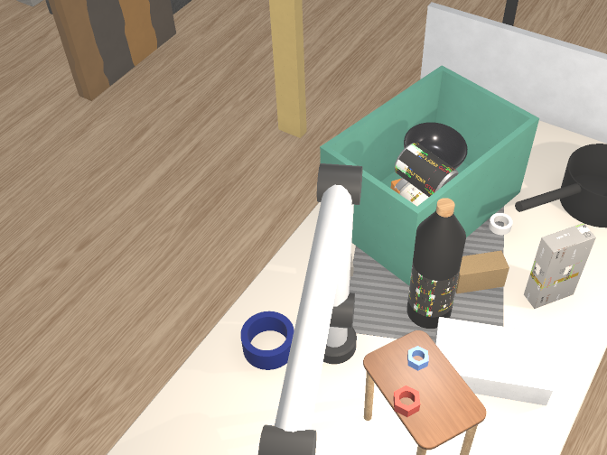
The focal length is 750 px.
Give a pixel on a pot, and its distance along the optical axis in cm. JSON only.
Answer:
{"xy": [602, 179], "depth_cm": 173.9}

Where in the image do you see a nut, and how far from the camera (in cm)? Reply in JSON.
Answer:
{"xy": [420, 353], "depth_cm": 122.5}

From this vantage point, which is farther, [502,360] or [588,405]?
[588,405]

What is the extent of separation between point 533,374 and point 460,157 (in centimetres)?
48.9

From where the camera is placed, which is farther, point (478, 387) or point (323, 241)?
point (478, 387)

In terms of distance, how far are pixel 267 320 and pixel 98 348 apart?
1.24 meters

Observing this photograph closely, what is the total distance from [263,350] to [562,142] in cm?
93.1

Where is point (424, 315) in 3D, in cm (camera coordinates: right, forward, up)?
(23.3, 145.6, -17.0)

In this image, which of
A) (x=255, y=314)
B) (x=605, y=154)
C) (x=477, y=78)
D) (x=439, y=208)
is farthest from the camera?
(x=477, y=78)

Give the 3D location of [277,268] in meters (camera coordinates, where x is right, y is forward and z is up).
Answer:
(-0.055, 1.599, -0.087)

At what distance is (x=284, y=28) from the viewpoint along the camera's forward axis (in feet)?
9.19

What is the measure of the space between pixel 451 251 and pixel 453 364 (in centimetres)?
21.4

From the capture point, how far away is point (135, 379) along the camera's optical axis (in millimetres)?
2430

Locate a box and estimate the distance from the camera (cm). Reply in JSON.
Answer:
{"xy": [482, 272], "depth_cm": 149.6}

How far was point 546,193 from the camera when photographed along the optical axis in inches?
61.65

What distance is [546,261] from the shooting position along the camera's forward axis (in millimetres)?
1410

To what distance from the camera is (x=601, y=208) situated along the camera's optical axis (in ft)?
5.26

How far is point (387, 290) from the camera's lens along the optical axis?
61.04 inches

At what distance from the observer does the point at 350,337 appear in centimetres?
143.6

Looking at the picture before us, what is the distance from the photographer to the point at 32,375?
245.3cm
